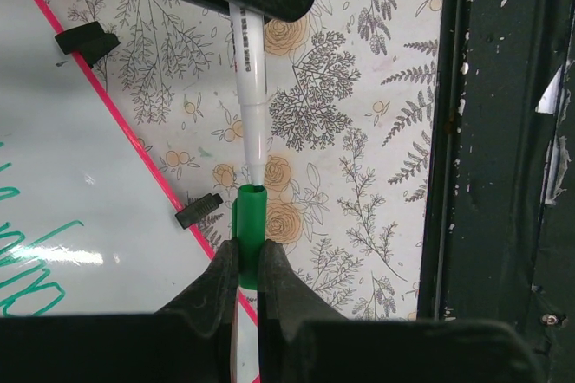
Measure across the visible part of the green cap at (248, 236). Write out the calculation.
Real size ≈ 1.2 cm
Edges: (232, 236), (264, 237)
Size in pixels = √((264 - 232)² + (237 - 236)²) = 32 px
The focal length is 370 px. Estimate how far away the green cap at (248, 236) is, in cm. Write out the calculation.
Depth = focal length · real size / size in pixels = 370 · 1.2 / 32 = 13.9 cm
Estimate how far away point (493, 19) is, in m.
0.240
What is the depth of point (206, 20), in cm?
26.6
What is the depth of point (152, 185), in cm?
27.4
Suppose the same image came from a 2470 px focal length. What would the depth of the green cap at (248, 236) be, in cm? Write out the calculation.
Depth = focal length · real size / size in pixels = 2470 · 1.2 / 32 = 92.6 cm
